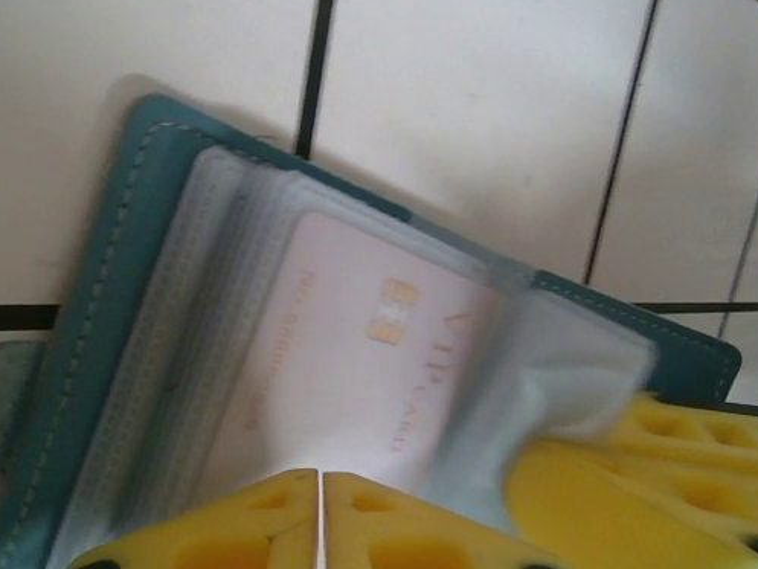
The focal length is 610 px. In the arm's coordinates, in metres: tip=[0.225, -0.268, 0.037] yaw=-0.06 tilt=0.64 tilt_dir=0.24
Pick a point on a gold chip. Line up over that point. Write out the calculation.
Gold chip: pixel (386, 334)
Going straight down, the gripper lands at: (279, 462)
Gap right in the image ≈ 0.022 m
Gap up in the image ≈ 0.019 m
Image right, in the arm's axes = (cos(yaw), sin(yaw)) = (cos(-0.06), sin(-0.06)) = (0.998, -0.060)
Image up, in the arm's axes = (-sin(yaw), cos(yaw)) = (0.060, 0.998)
Move = gap right · image right + gap up · image up = 0.022 · (0.998, -0.060) + 0.019 · (0.060, 0.998) = (0.023, 0.018) m
Goal = tip + move = (0.225, -0.268) + (0.023, 0.018) = (0.248, -0.250) m
Distance to move = √(0.023² + 0.018²) = 0.029 m
Lined up before moving (within 0.02 m)? 0.029 ≥ 0.02, so no
